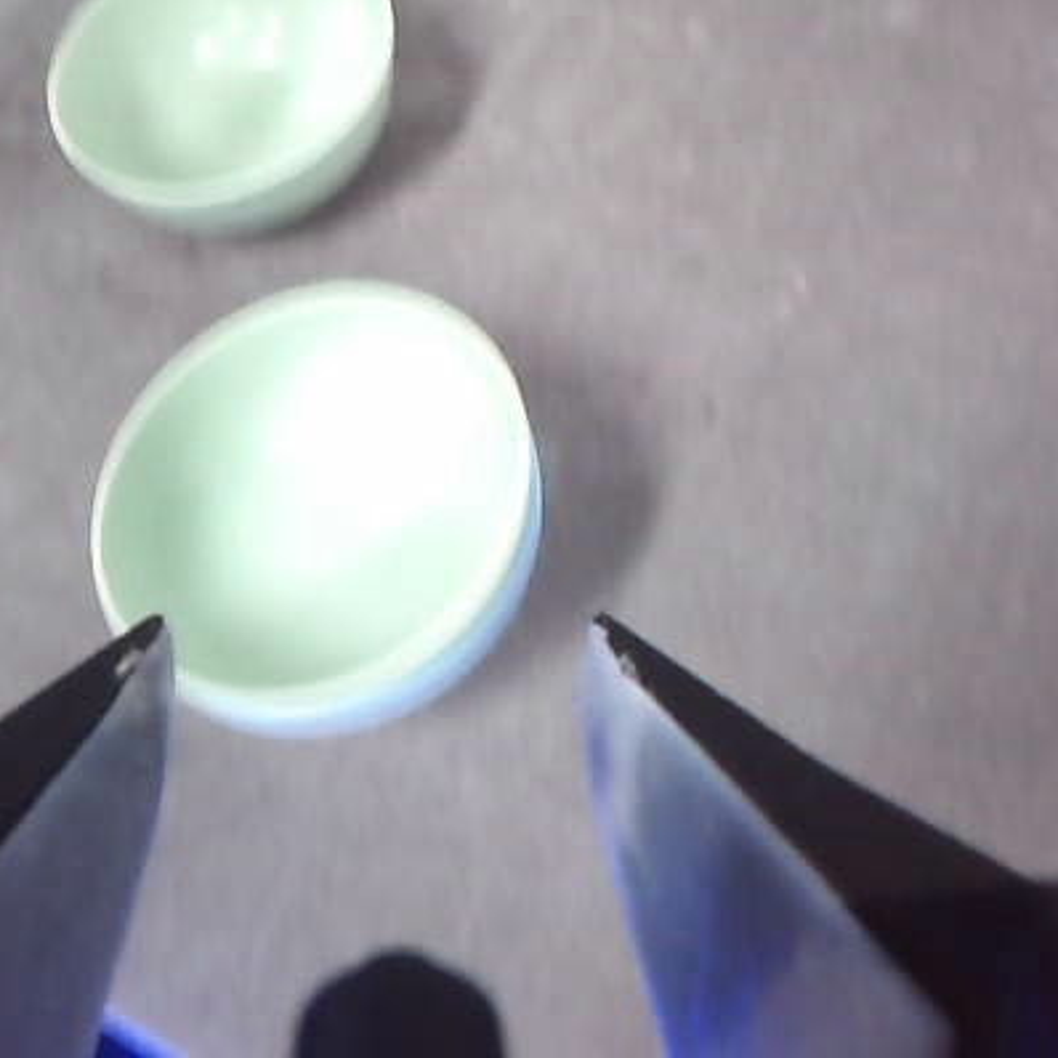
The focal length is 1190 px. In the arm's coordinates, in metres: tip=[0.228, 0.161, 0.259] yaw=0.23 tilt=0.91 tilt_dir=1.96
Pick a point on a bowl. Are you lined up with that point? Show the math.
Bowl: at (219, 75)
Going straight down, the gripper lands at: (538, 934)
Gap right in the image ≈ -0.111 m
Gap up in the image ≈ 0.328 m
Image right, in the arm's axes = (cos(yaw), sin(yaw)) = (cos(0.23), sin(0.23)) = (0.974, 0.228)
Image up, in the arm's axes = (-sin(yaw), cos(yaw)) = (-0.228, 0.974)
Move = gap right × image right + gap up × image up = -0.111 × (0.974, 0.228) + 0.328 × (-0.228, 0.974) = (-0.183, 0.294) m
Goal = tip + move = (0.228, 0.161) + (-0.183, 0.294) = (0.045, 0.455) m
Length of the move = √((-0.183)² + 0.294²) = 0.346 m
Lined up (within 0.02 m)? 0.346 ≥ 0.02, so no
